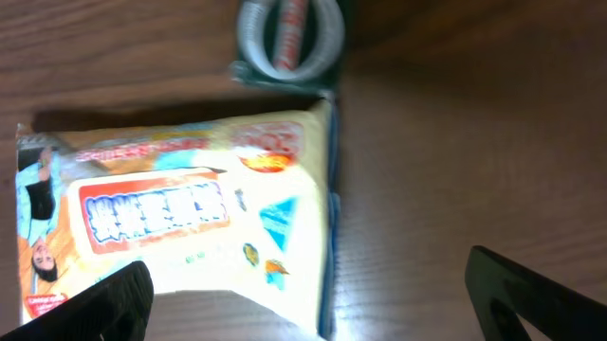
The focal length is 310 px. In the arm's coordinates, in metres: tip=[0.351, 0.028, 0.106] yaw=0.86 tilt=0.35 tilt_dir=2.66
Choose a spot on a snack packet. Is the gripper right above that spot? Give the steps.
Snack packet: pixel (196, 198)
Going straight down, the gripper lands at: (313, 216)
Error right in the picture ≈ -0.070 m
Error up in the picture ≈ 0.009 m
Picture right, in the arm's axes = (cos(yaw), sin(yaw)) = (cos(0.86), sin(0.86)) = (0.652, 0.758)
Picture up, in the arm's axes = (-sin(yaw), cos(yaw)) = (-0.758, 0.652)
Move = error right × picture right + error up × picture up = -0.070 × (0.652, 0.758) + 0.009 × (-0.758, 0.652) = (-0.052, -0.047) m
Target = tip + move = (0.351, 0.028) + (-0.052, -0.047) = (0.299, -0.019) m
Distance to move = √((-0.052)² + (-0.047)²) = 0.070 m
Lined up (within 0.02 m)? 0.070 ≥ 0.02, so no
